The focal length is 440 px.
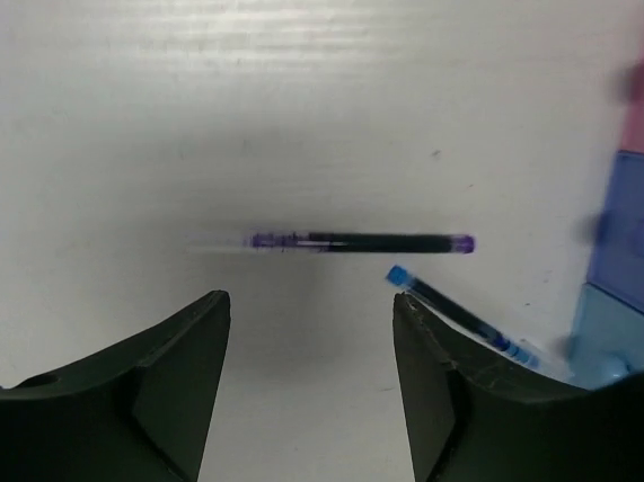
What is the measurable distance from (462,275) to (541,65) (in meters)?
0.109

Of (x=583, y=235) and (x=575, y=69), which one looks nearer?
(x=575, y=69)

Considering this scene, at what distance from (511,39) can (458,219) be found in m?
0.086

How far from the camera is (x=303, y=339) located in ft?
0.765

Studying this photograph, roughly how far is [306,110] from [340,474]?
0.706ft

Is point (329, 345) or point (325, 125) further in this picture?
point (329, 345)

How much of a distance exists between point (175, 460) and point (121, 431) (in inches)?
1.18

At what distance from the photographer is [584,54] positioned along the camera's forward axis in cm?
20.9

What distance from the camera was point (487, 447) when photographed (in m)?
0.060

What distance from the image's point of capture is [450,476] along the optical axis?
3.11 inches

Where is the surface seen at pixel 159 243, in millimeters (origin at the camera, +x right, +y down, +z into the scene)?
(-75, 1, 205)

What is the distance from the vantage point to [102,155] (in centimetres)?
18.9

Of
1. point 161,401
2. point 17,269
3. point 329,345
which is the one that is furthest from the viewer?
point 329,345

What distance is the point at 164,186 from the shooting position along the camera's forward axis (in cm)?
19.7

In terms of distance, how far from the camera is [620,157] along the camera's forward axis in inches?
8.92

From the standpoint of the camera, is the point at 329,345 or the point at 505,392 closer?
the point at 505,392

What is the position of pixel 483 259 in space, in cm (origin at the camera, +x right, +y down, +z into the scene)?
(8.6, 1.0, 23.6)

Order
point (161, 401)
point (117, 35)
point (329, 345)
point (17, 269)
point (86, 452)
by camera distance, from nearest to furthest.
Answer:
point (86, 452) → point (161, 401) → point (117, 35) → point (17, 269) → point (329, 345)

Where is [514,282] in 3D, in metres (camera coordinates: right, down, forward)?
(0.107, 0.023, 0.244)

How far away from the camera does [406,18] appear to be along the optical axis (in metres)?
0.191

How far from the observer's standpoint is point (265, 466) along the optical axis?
0.257 meters

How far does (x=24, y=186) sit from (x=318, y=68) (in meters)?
0.135

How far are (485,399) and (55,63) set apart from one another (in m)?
0.195
